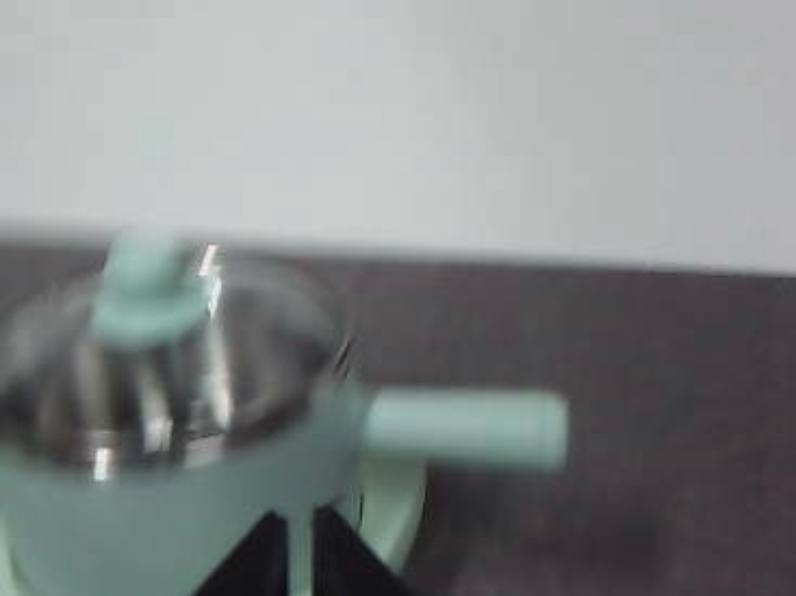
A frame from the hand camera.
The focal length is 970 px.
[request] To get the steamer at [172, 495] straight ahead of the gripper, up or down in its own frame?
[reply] down
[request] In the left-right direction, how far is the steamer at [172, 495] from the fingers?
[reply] 4.3 centimetres left
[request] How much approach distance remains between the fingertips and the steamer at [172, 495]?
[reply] 18.8 centimetres
